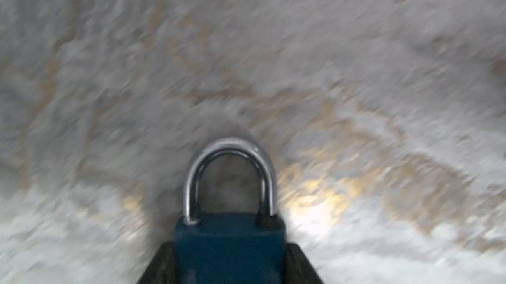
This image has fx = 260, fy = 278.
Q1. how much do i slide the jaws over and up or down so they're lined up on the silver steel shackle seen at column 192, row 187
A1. left 1.3 cm, then up 2.4 cm

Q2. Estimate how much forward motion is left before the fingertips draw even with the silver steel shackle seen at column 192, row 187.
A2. approximately 1.0 cm

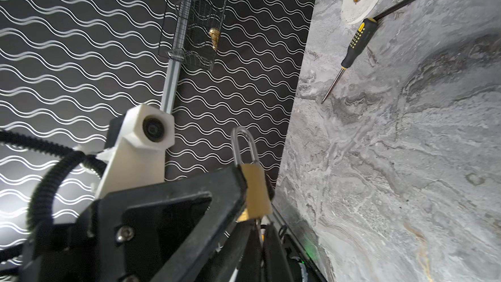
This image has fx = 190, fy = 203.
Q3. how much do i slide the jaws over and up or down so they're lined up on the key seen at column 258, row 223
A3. left 0.1 cm, then up 0.7 cm

